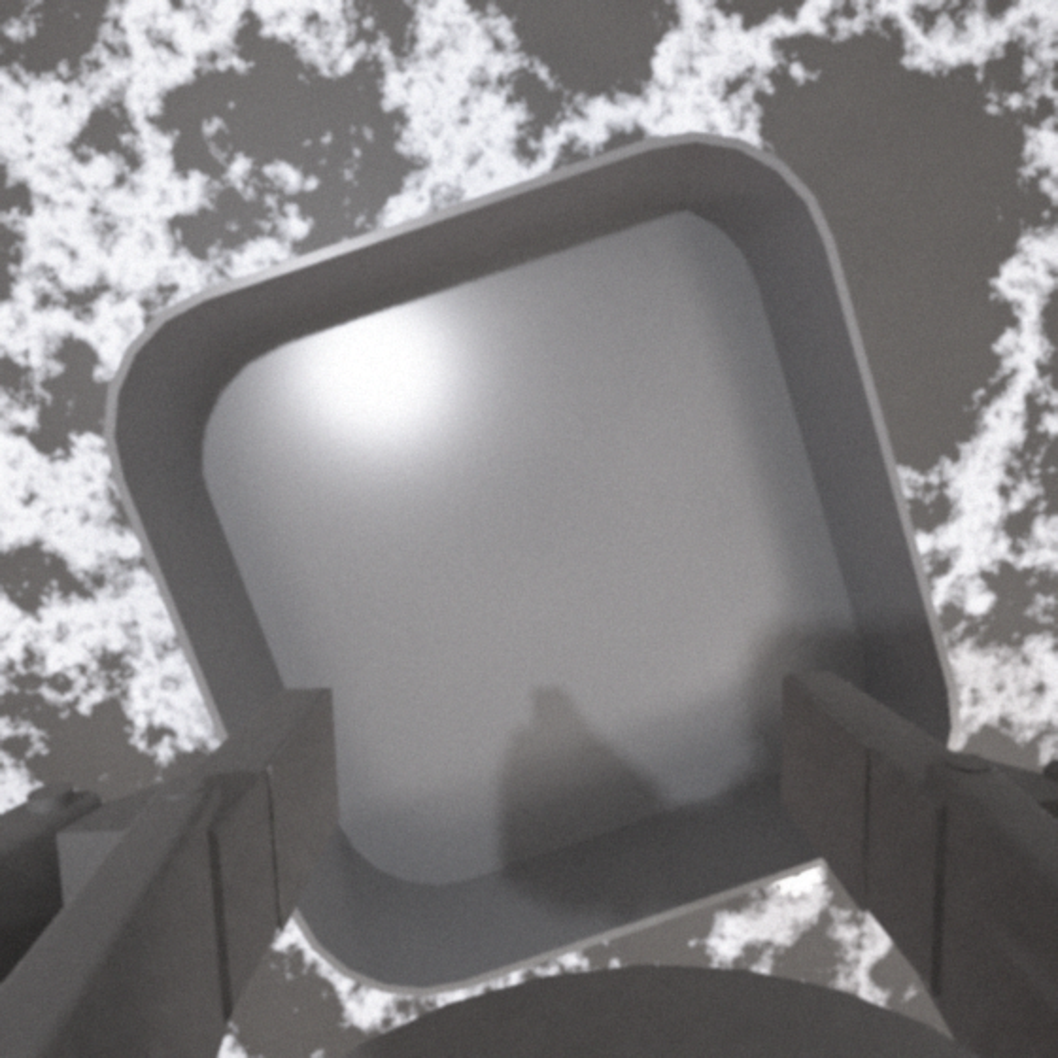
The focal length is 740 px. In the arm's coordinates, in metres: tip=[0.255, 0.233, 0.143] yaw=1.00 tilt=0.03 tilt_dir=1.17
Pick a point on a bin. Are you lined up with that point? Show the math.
Bin: pixel (535, 545)
Going straight down, the gripper lands at: (523, 567)
Error right in the image ≈ 0.006 m
Error up in the image ≈ 0.010 m
Image right, in the arm's axes = (cos(yaw), sin(yaw)) = (cos(1.00), sin(1.00)) = (0.540, 0.841)
Image up, in the arm's axes = (-sin(yaw), cos(yaw)) = (-0.841, 0.540)
Move = error right · image right + error up · image up = 0.006 · (0.540, 0.841) + 0.010 · (-0.841, 0.540) = (-0.005, 0.010) m
Goal = tip + move = (0.255, 0.233) + (-0.005, 0.010) = (0.250, 0.243) m
Distance to move = √((-0.005)² + 0.010²) = 0.011 m
Lined up (within 0.02 m)? 0.011 < 0.02, so yes
